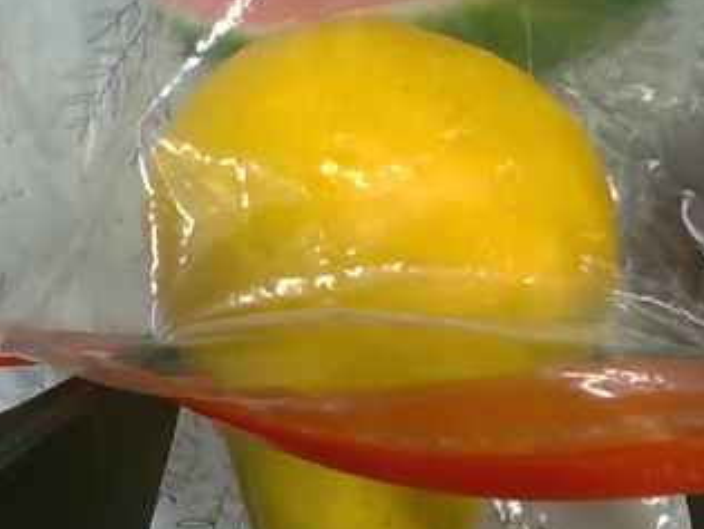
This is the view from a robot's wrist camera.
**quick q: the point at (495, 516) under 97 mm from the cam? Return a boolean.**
false

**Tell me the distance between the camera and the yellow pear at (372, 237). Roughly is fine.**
118 mm

